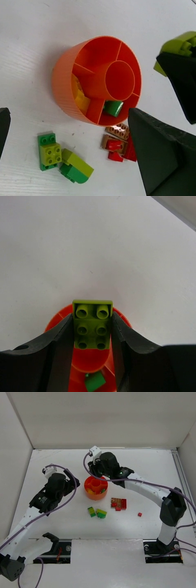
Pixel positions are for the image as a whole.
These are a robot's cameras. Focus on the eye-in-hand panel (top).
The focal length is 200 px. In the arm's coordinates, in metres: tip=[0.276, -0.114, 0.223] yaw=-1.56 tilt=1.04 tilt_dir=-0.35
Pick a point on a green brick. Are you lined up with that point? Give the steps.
Green brick: pixel (113, 108)
Going straight down, the gripper lands at: (6, 105)
Offset right in the picture ≈ 0.171 m
Offset up in the picture ≈ -0.007 m
Picture right, in the arm's axes = (cos(yaw), sin(yaw)) = (cos(-1.56), sin(-1.56)) = (0.011, -1.000)
Picture up, in the arm's axes = (-sin(yaw), cos(yaw)) = (1.000, 0.011)
Move = offset right * picture right + offset up * picture up = 0.171 * (0.011, -1.000) + (-0.007) * (1.000, 0.011) = (-0.005, -0.171) m
Target = tip + move = (0.276, -0.114) + (-0.005, -0.171) = (0.271, -0.285) m
Length of the move = sqrt((-0.005)^2 + (-0.171)^2) = 0.171 m
Lined up (within 0.02 m)? 0.171 >= 0.02, so no
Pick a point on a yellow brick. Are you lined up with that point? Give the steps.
Yellow brick: pixel (81, 98)
Going straight down, the gripper lands at: (6, 105)
Offset right in the picture ≈ 0.107 m
Offset up in the picture ≈ 0.012 m
Picture right, in the arm's axes = (cos(yaw), sin(yaw)) = (cos(-1.56), sin(-1.56)) = (0.011, -1.000)
Picture up, in the arm's axes = (-sin(yaw), cos(yaw)) = (1.000, 0.011)
Move = offset right * picture right + offset up * picture up = 0.107 * (0.011, -1.000) + 0.012 * (1.000, 0.011) = (0.013, -0.107) m
Target = tip + move = (0.276, -0.114) + (0.013, -0.107) = (0.289, -0.221) m
Length of the move = sqrt(0.013^2 + (-0.107)^2) = 0.108 m
Lined up (within 0.02 m)? 0.108 >= 0.02, so no
